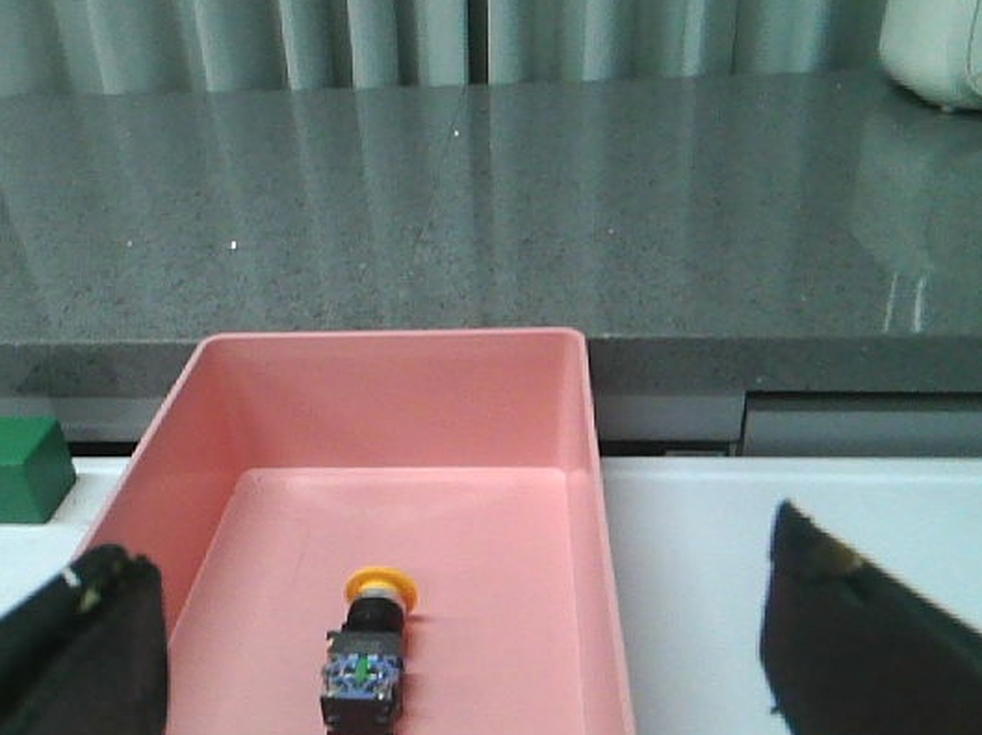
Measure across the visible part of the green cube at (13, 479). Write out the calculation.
Real size: about 6.7 cm
Opposite edges: (12, 417), (15, 521)
Size in the image = sqrt((15 - 12)^2 + (521 - 417)^2) = 104 px
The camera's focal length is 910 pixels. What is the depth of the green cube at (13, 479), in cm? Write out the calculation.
Distance = focal length * real size / size in the image = 910 * 6.7 / 104 = 58.6 cm
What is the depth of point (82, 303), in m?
0.646
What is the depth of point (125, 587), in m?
0.106
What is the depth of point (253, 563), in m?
0.540
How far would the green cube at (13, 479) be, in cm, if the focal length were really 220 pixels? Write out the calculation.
Distance = focal length * real size / size in the image = 220 * 6.7 / 104 = 14.2 cm
